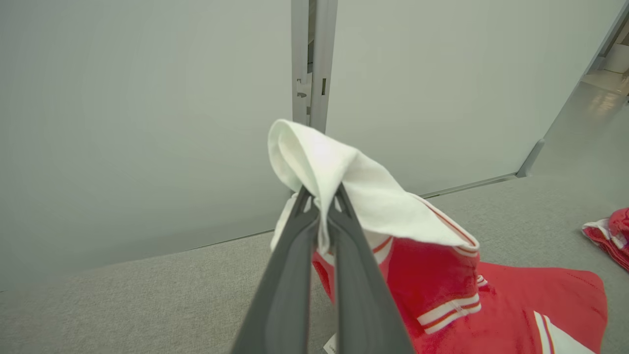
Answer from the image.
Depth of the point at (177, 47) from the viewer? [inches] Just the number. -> 14.7
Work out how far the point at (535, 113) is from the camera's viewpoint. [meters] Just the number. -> 0.770
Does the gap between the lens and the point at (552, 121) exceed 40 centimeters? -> yes
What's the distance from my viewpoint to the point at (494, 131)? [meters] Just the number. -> 0.748
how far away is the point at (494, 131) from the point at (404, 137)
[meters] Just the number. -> 0.352
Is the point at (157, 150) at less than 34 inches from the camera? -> yes
